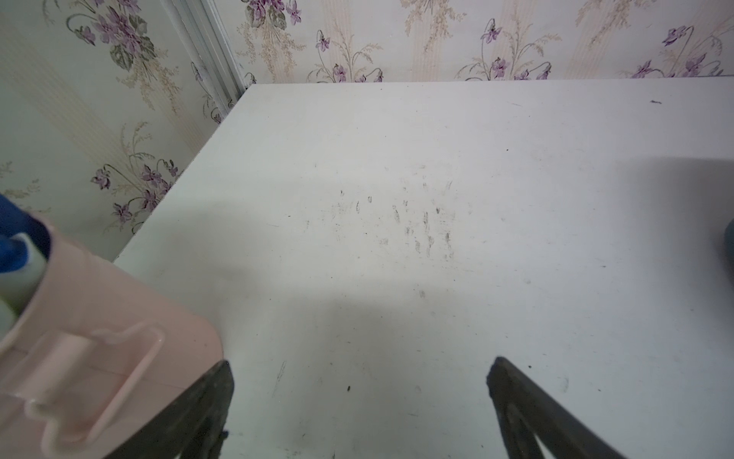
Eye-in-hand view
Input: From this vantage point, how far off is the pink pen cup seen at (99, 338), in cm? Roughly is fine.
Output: 9 centimetres
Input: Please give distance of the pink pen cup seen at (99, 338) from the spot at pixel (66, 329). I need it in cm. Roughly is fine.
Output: 1 centimetre
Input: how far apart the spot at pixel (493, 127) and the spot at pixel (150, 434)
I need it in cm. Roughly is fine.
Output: 34 centimetres
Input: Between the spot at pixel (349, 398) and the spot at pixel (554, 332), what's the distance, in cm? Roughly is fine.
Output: 14 centimetres
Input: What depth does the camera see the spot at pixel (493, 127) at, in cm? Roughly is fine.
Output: 29 centimetres
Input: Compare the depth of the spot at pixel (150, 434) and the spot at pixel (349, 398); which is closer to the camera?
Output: the spot at pixel (150, 434)
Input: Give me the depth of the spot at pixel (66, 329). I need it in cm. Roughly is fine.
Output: 9 centimetres
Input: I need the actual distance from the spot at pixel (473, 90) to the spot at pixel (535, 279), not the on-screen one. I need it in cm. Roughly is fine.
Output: 26 centimetres
